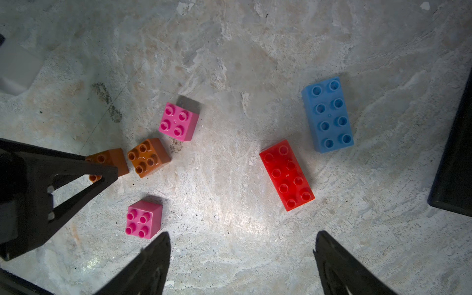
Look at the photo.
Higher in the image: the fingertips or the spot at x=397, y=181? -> The spot at x=397, y=181
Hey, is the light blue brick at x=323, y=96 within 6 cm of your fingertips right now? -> No
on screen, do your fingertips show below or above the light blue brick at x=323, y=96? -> Below
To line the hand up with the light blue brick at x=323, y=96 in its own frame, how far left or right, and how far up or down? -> Right 7.7 cm / up 5.6 cm
